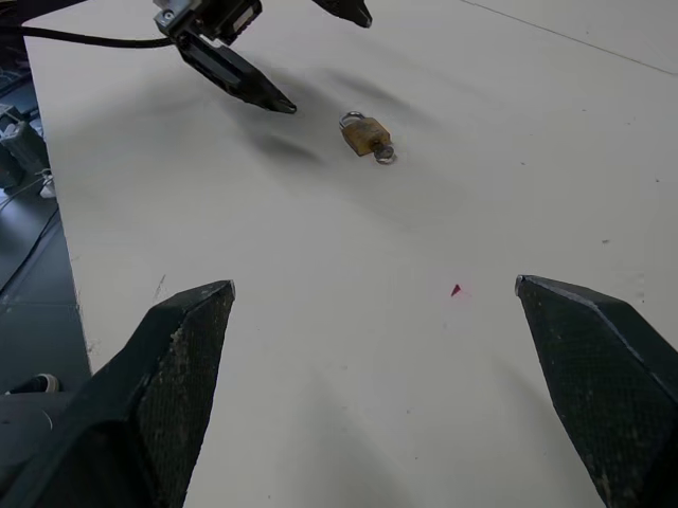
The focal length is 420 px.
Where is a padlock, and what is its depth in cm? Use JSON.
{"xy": [366, 135], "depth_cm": 26.1}
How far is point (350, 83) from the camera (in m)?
0.317
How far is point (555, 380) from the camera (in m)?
0.086
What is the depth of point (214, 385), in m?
0.088
